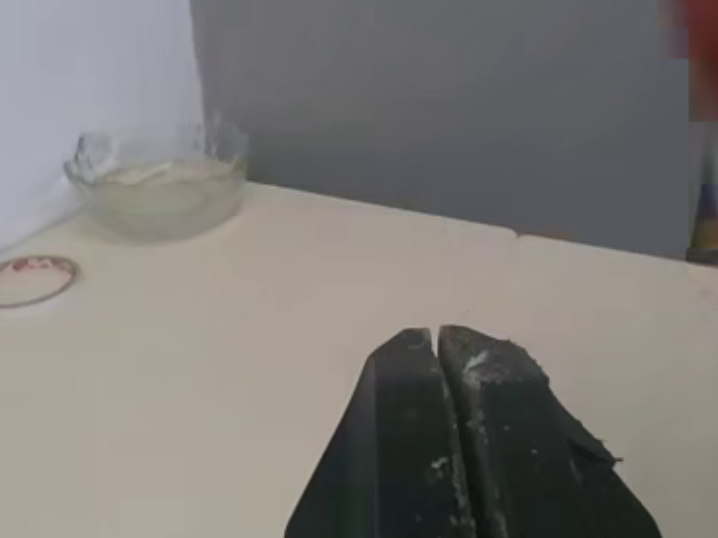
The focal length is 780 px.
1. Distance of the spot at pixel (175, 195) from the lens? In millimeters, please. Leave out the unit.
662
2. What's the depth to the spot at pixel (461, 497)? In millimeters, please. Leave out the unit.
63
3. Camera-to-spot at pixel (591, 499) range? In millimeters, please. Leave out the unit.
64
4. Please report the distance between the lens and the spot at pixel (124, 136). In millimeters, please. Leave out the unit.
752
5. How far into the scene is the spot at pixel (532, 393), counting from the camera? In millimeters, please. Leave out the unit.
74
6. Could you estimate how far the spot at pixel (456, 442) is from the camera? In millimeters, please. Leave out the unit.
69
